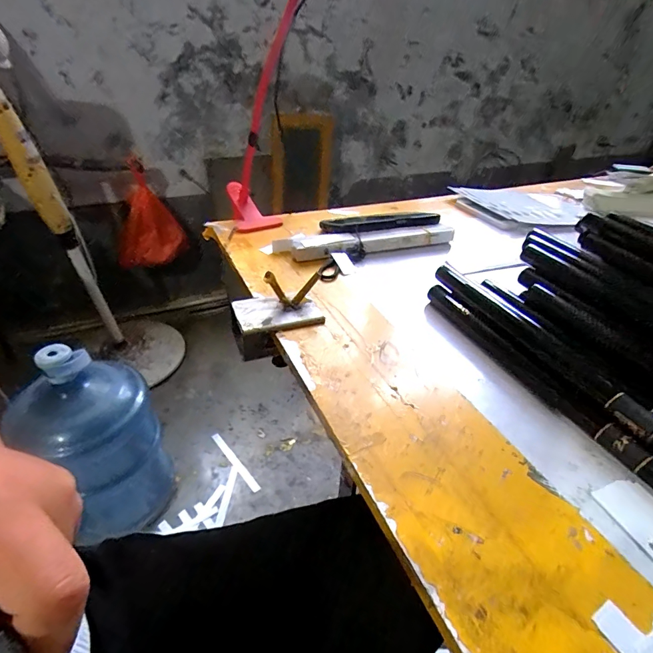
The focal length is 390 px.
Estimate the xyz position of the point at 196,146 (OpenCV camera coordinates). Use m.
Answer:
(-0.448, -0.623, 1.334)

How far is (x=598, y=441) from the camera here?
271 mm

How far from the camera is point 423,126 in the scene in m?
1.609

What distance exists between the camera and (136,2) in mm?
1083

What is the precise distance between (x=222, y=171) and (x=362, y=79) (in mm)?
642

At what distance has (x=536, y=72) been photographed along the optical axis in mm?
1631

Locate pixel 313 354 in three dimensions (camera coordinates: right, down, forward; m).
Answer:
(-0.011, 0.024, 0.338)

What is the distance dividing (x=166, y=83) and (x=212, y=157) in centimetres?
25.0

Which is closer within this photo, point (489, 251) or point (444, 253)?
point (444, 253)

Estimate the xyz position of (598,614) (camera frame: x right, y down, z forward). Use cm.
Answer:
(13.4, 14.2, 19.0)

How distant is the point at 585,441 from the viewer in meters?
0.274

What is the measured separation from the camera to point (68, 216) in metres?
1.034

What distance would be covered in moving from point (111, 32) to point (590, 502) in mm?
1488

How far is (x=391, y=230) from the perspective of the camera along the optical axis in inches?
20.26

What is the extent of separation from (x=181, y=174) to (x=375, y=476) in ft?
4.549

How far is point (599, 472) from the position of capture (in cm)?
25.5

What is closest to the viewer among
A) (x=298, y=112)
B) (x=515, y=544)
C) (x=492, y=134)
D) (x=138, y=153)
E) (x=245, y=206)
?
(x=515, y=544)

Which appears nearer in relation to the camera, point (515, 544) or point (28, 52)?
point (515, 544)

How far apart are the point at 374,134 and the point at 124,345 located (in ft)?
4.138

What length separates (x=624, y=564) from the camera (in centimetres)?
21.1

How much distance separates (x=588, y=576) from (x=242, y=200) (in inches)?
22.33

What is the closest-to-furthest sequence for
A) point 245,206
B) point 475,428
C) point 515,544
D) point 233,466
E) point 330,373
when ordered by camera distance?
point 515,544
point 475,428
point 330,373
point 245,206
point 233,466

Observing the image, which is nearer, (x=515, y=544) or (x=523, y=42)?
(x=515, y=544)
